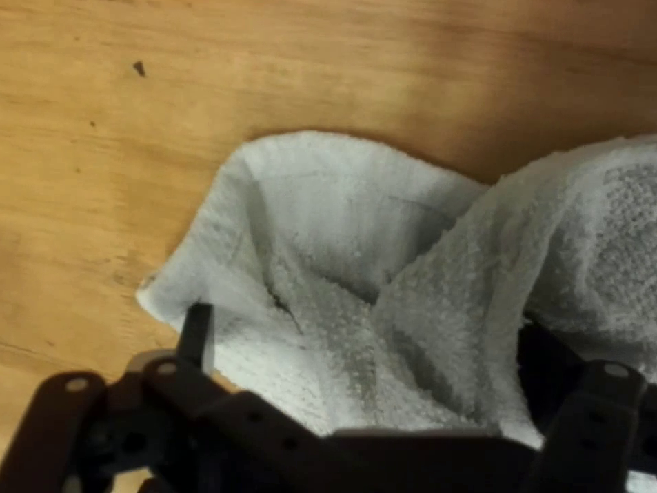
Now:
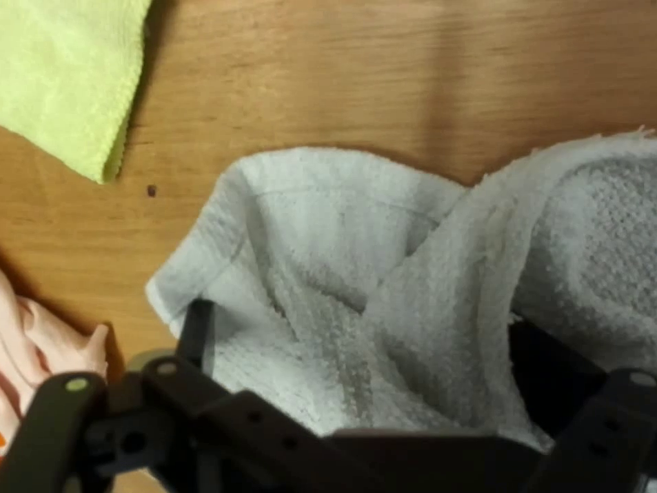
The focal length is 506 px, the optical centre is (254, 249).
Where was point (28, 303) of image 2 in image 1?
out of view
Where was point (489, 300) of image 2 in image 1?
moved
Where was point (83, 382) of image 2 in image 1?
on the gripper
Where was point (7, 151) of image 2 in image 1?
out of view
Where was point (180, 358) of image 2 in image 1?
on the gripper
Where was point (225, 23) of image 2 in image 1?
out of view
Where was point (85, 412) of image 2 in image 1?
on the gripper
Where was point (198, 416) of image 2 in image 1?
on the gripper
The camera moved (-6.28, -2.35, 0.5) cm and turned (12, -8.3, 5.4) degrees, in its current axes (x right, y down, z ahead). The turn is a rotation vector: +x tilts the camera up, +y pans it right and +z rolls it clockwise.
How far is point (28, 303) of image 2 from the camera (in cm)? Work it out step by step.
Match in image 1: out of view, so can't triangulate
Depth ≈ 24.0 cm
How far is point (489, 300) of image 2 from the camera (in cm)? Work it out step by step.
Match in image 1: it moved, so can't triangulate
Depth ≈ 13.6 cm
